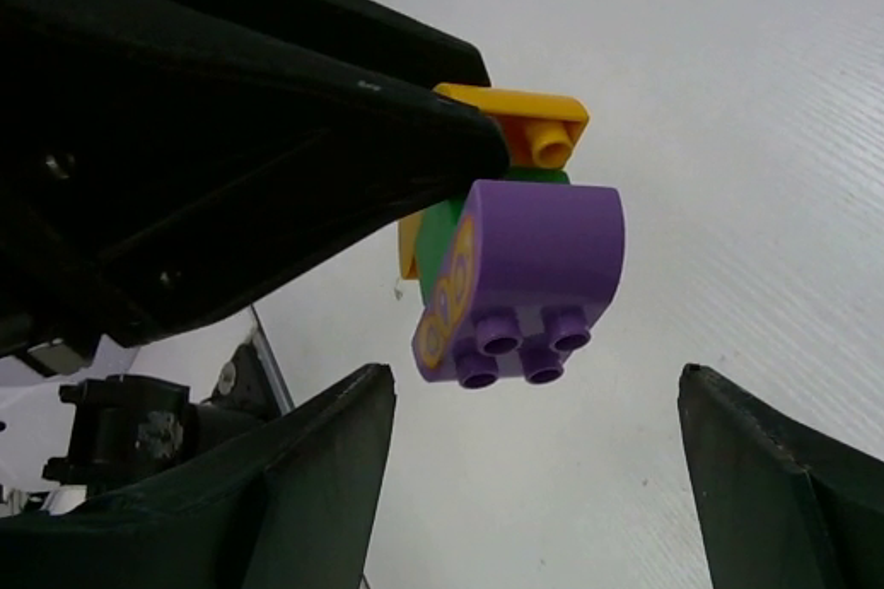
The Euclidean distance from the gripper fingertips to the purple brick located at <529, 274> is 3 centimetres.
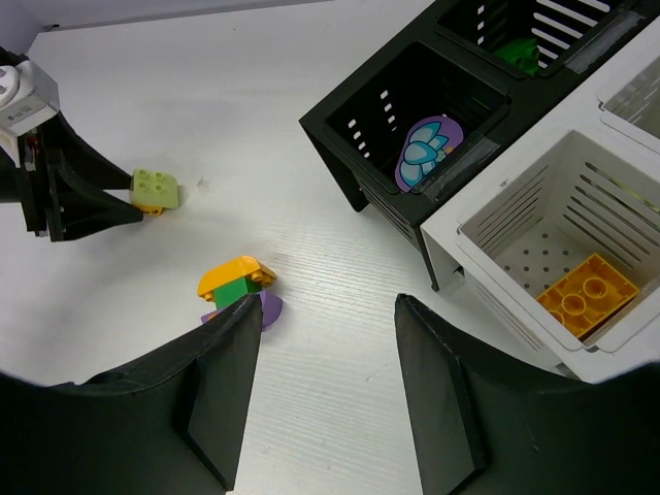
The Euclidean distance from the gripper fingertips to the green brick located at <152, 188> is 33 centimetres.
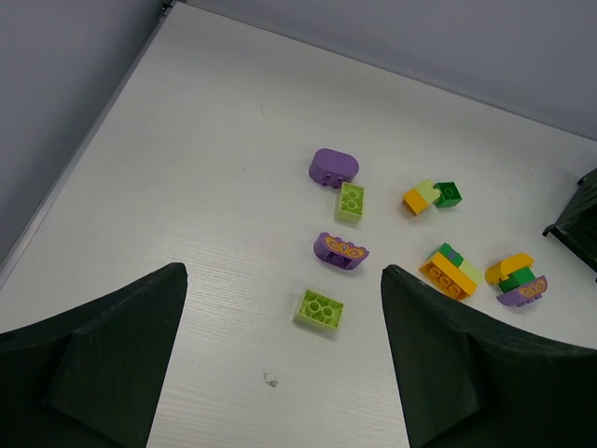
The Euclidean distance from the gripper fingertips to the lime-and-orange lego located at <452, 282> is 36 centimetres.
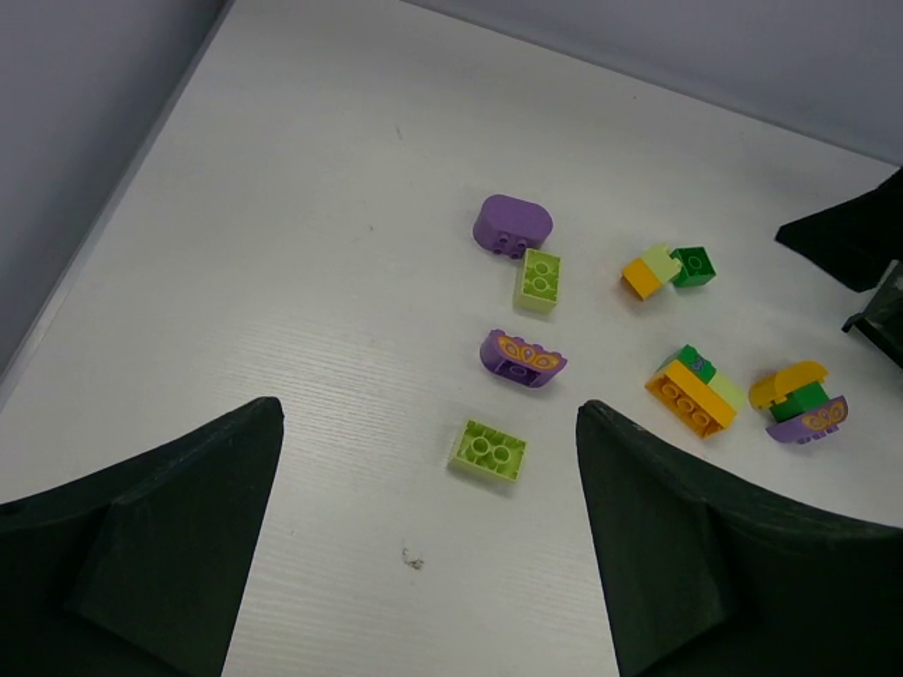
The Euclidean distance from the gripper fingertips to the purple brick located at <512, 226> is 34 centimetres.
